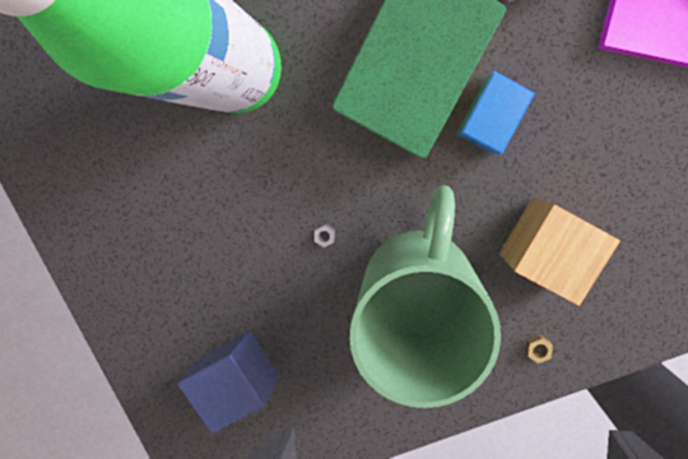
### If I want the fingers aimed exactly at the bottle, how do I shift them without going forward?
10.3 centimetres to the left, then 11.6 centimetres up

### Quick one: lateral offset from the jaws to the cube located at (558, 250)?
7.7 centimetres to the right

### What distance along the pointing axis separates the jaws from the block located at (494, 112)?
approximately 17.5 centimetres

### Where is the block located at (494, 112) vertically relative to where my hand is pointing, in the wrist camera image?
10.1 centimetres up

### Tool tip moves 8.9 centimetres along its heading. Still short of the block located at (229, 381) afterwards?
yes

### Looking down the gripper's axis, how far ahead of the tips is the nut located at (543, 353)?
approximately 19.8 centimetres

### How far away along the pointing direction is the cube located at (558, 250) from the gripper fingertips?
approximately 15.7 centimetres

